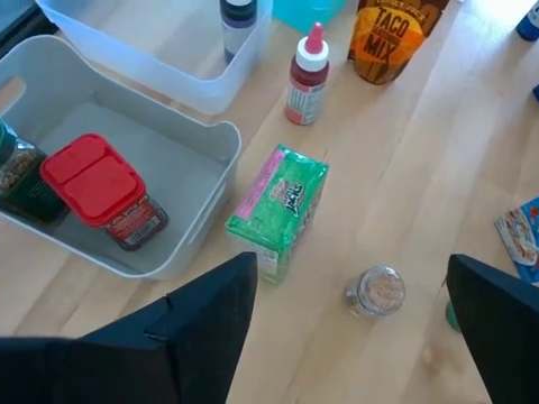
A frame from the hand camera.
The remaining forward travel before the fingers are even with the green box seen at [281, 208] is 11.5 cm.
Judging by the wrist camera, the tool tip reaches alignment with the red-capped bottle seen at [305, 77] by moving up.
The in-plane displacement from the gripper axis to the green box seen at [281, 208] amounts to 3.3 cm left and 2.3 cm down.
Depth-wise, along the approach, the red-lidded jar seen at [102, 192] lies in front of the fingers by 14.1 cm.
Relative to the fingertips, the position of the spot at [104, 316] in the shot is lower.
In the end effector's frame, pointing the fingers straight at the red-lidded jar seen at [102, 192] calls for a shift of 16.0 cm left and 2.1 cm down.
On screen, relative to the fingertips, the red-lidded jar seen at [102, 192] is higher.
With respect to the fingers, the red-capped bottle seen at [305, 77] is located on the left.
